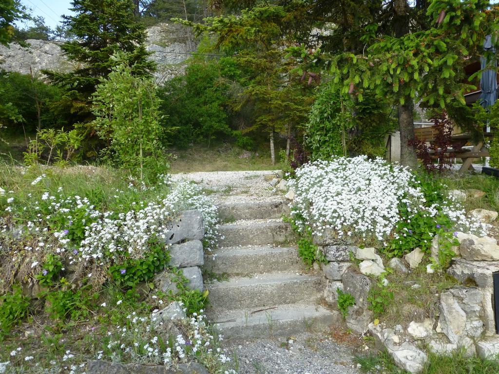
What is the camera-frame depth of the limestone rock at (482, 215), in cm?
352.7
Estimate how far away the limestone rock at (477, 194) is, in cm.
392.0
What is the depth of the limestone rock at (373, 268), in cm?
325.0
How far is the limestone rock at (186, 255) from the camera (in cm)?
326.4
